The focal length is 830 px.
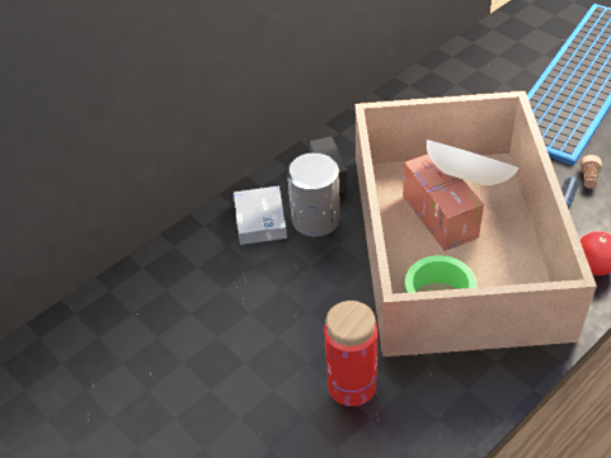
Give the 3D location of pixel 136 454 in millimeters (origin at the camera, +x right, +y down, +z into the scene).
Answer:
(-209, 279, 1030)

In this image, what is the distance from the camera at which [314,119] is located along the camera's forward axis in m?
1.764

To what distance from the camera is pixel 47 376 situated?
111.4 centimetres

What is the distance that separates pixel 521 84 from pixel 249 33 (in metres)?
0.491

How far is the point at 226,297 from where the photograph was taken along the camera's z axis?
1.187 meters

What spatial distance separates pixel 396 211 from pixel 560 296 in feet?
1.065

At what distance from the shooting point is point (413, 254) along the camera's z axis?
47.93 inches

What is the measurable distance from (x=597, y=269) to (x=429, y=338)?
26.5cm

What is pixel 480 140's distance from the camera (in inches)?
52.17

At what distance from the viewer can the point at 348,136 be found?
1.403 meters

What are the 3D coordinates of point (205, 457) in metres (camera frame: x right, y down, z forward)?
(-0.123, 0.280, 1.022)

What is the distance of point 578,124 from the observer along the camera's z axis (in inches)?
53.75

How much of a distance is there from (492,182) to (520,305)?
0.644ft

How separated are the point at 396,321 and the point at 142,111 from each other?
2.025 ft

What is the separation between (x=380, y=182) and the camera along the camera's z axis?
1321mm

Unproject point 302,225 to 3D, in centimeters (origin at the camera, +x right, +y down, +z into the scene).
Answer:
(-0.4, -0.6, 123.7)

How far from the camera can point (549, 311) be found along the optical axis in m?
1.049
